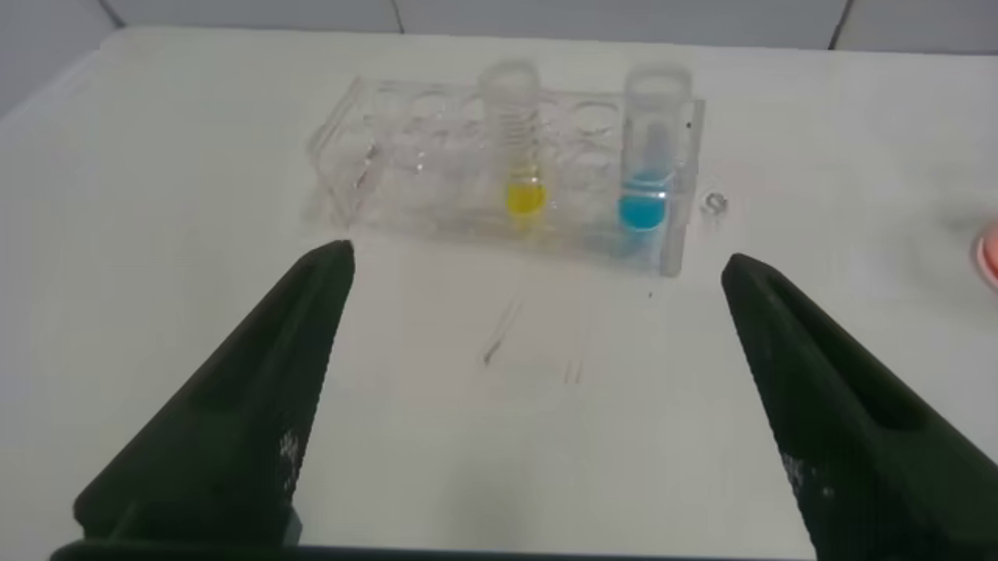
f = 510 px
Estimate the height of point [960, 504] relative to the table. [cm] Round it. 20 centimeters
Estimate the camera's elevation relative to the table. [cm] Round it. 27 centimeters
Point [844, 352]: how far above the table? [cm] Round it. 19 centimeters
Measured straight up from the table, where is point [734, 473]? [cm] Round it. 0 centimeters
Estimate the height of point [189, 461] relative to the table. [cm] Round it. 21 centimeters
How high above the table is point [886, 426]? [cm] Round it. 19 centimeters
